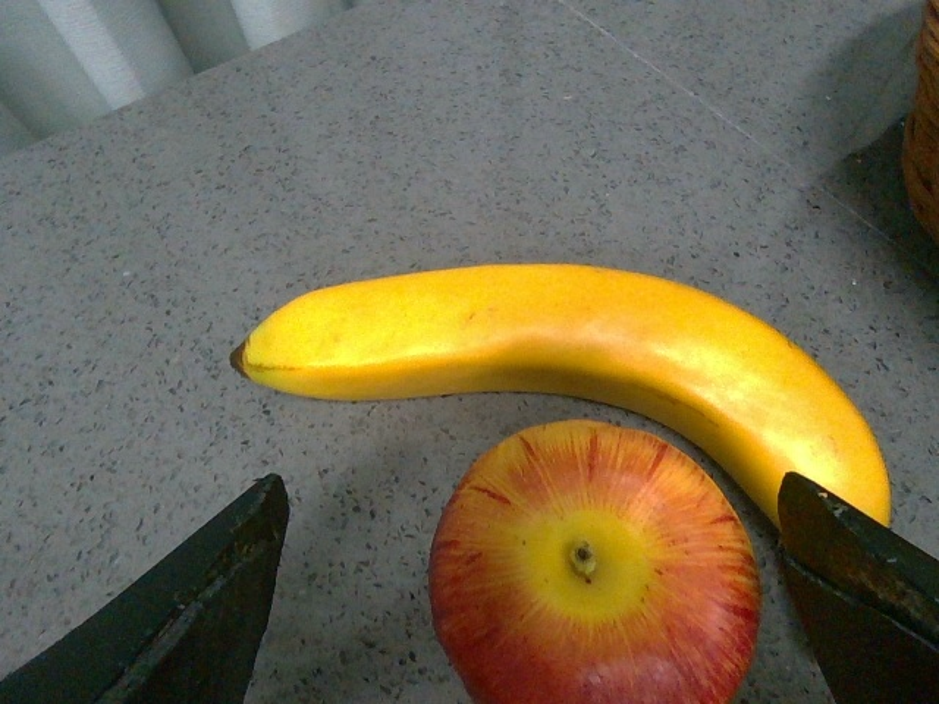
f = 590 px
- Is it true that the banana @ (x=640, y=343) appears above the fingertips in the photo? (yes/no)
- Yes
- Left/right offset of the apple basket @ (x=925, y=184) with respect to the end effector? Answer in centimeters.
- 14.7 cm to the right
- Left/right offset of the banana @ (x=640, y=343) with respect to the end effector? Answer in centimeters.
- 3.7 cm to the right
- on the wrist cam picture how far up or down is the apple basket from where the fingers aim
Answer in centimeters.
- 2.3 cm up
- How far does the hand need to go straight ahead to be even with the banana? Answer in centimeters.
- 6.0 cm
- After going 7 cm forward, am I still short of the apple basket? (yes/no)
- Yes
